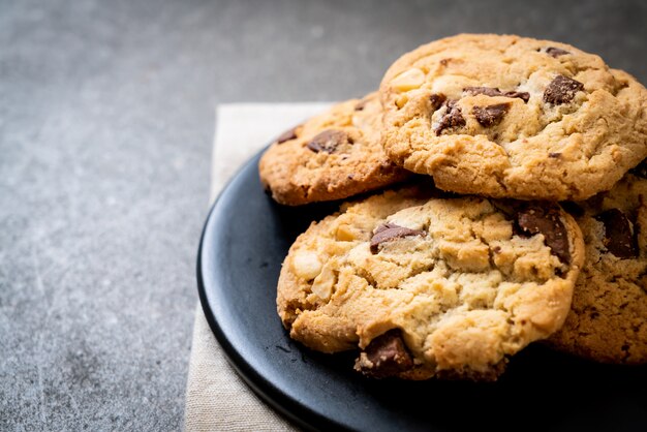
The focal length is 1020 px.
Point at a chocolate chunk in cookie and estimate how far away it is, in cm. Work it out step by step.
Location: (546, 227)
Edge pixels: (525, 207), (570, 261)
Apparent size = √((570 - 525)² + (261 - 207)²) = 70 px
Actual size ≈ 1.8 cm
Distance from the camera = focal length · actual size / apparent size = 1020 · 1.8 / 70 = 26.2 cm
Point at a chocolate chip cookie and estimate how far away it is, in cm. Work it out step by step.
Location: (430, 282)
Edge pixels: (277, 295), (579, 270)
Apparent size = √((579 - 277)² + (295 - 270)²) = 303 px
Actual size ≈ 7.7 cm
Distance from the camera = focal length · actual size / apparent size = 1020 · 7.7 / 303 = 25.9 cm
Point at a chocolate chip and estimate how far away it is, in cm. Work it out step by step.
Location: (496, 92)
Edge pixels: (463, 89), (529, 96)
Apparent size = √((529 - 463)² + (96 - 89)²) = 66 px
Actual size ≈ 1.8 cm
Distance from the camera = focal length · actual size / apparent size = 1020 · 1.8 / 66 = 27.8 cm
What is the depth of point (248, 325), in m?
0.284
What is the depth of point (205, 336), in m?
0.294
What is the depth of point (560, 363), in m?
0.262
